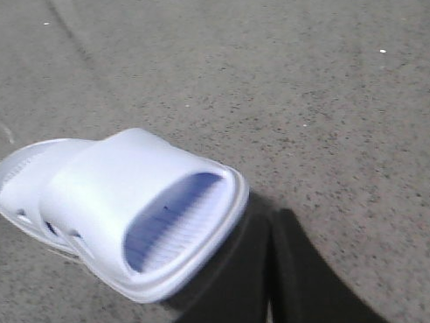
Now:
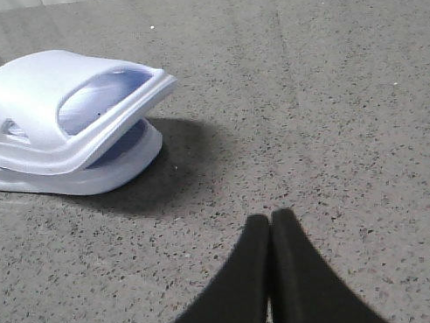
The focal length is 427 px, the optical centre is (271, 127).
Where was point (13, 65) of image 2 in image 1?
[80, 156]
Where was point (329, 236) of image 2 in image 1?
out of view
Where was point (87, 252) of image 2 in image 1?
out of view
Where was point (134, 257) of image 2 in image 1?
out of view
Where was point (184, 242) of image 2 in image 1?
out of view
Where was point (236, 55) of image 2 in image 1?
[312, 104]
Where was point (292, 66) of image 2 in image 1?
[376, 134]
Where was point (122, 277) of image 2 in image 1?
out of view
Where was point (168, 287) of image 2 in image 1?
out of view
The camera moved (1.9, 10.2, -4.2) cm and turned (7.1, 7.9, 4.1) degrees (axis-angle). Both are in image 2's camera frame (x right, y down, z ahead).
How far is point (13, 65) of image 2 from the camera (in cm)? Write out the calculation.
Match in image 1: (80, 156)
Lens distortion: small
Without the rotation = (80, 156) rotated by (-7.1, -7.9, -4.1) degrees = (4, 232)
Disparity in y = 232 − 65 = 167 px
Pixels from centre = 232 − 127 = 105 px
Depth = (focal length × move down − pixels from centre × move ahead) / disparity = (427 × 10.2 − 105 × (-4.2)) / 167 = (4355.4 − (-441)) / 167 = 4796.4 / 167 = 28.7 cm
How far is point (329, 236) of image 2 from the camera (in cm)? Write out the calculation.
Match in image 1: out of view, so can't triangulate
Depth ≈ 24.2 cm
